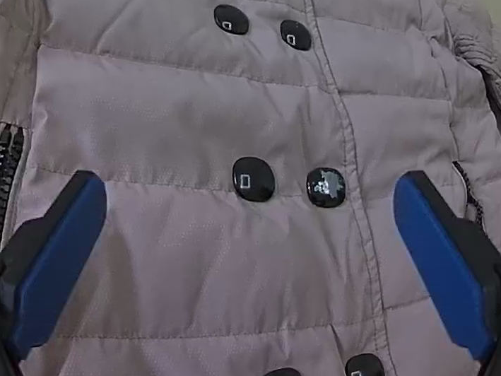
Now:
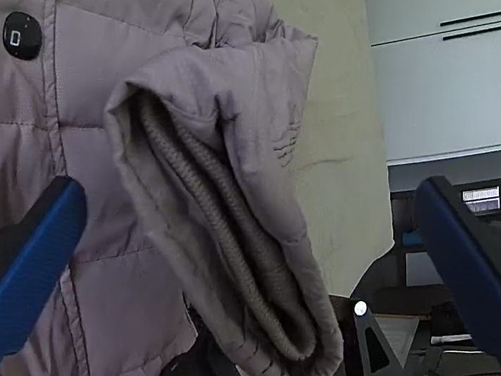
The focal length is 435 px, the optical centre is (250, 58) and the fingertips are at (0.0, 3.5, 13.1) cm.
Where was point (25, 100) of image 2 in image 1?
[308, 71]
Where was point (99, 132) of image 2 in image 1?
[371, 96]
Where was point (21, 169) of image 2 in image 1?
[313, 113]
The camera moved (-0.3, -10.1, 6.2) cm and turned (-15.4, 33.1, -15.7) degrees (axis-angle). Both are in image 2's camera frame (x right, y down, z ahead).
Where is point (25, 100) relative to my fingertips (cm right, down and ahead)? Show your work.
Match in image 1: (308, 71)
Lens distortion: noticeable, but triangulation still works here
With the camera's turn undone = (308, 71) rotated by (15.4, -33.1, 15.7) degrees = (54, -76)
Shift in y = -76 - 100 = -176 px
Pixels from centre = -76 - 58 = -134 px
Depth = (focal length · move down - pixels from centre · move ahead) / shift = (435 · (-10.1) - (-134) · 6.2) / (-176) = (-4393.5 - (-830.8)) / (-176) = -3562.7 / (-176) = 20.2 cm
Right of the camera ≈ -11.6 cm
Down from the camera ≈ 2.2 cm
From the fingertips = (right, down, depth) - fingertips = (-11.6, 2.2, 20.2) - (0.0, 3.5, 13.1) = (-11.6, -1.3, 7.1) cm
Between the fingers? no
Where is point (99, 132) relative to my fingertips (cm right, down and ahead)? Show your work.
Match in image 1: (371, 96)
Lens distortion: small
With the camera's turn undone = (371, 96) rotated by (15.4, -33.1, 15.7) degrees = (116, -28)
Shift in y = -28 - 132 = -160 px
Pixels from centre = -28 - 58 = -86 px
Depth = (focal length · move down - pixels from centre · move ahead) / shift = (435 · (-10.1) - (-86) · 6.2) / (-160) = (-4393.5 - (-533.2)) / (-160) = -3860.3 / (-160) = 24.1 cm
Right of the camera ≈ -8.8 cm
Down from the camera ≈ 4.3 cm
From the fingertips = (right, down, depth) - fingertips = (-8.8, 4.3, 24.1) - (0.0, 3.5, 13.1) = (-8.8, 0.8, 11.0) cm
Between the fingers? no
